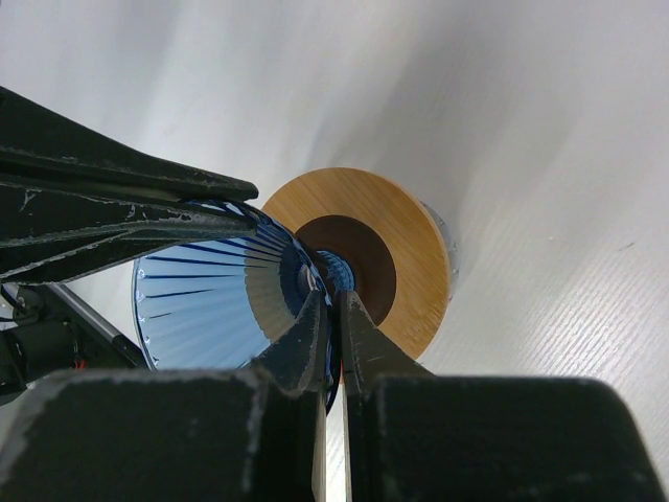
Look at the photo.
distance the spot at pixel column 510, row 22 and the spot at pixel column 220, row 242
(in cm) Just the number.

23

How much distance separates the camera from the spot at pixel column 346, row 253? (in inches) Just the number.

8

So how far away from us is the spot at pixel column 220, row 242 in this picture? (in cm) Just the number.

18

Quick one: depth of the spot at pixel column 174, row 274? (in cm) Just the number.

18

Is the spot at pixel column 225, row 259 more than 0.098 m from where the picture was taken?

Yes.

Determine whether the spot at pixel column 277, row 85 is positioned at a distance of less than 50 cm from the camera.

Yes.

